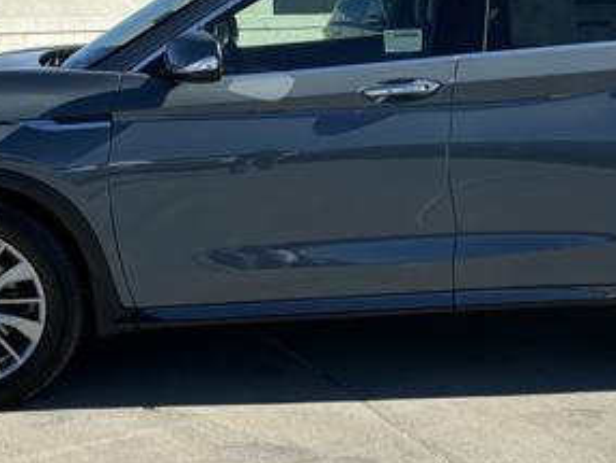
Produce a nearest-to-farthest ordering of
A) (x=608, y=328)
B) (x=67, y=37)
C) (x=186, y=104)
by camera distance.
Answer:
(x=186, y=104) < (x=608, y=328) < (x=67, y=37)

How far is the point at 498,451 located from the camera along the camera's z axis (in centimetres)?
442

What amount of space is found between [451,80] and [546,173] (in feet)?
1.62

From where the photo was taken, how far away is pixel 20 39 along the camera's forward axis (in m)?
31.3

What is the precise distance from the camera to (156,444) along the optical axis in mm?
4544

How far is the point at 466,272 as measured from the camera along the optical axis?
4.90 meters

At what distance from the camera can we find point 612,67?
4.84 metres

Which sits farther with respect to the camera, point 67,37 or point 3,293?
point 67,37

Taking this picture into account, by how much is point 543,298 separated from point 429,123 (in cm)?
81

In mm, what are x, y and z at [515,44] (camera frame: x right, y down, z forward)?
(777, -701, 4880)

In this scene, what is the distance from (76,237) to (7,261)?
273 mm

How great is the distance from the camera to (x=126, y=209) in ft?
15.6

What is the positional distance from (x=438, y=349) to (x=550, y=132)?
1.23 m

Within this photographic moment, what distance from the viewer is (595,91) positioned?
190 inches

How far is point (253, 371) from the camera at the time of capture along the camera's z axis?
5.35 meters

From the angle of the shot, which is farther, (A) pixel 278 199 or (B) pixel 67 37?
(B) pixel 67 37

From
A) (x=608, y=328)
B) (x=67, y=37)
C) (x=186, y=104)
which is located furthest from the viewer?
(x=67, y=37)

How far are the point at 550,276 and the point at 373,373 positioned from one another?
0.85 metres

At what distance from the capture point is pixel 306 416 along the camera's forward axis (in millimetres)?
4802

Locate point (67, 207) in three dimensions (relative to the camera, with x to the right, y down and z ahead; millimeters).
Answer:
(-856, -86, 4743)

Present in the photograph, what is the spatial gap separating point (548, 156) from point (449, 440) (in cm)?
111

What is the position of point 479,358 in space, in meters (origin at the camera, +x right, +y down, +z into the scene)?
(0.71, 0.53, 5.48)

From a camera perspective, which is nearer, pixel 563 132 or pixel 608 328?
pixel 563 132
